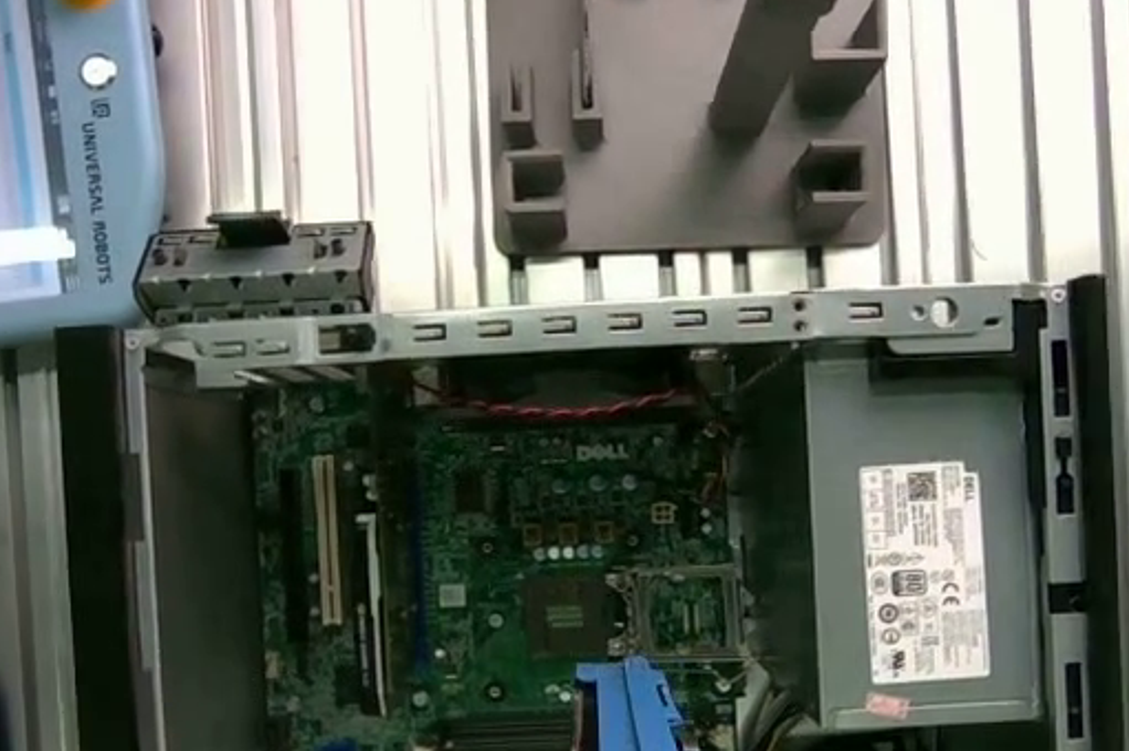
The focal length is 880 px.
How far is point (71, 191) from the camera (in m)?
0.429
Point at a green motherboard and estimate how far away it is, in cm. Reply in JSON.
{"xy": [451, 555], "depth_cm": 45.1}
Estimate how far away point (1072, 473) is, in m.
0.299
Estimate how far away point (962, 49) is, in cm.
46.4
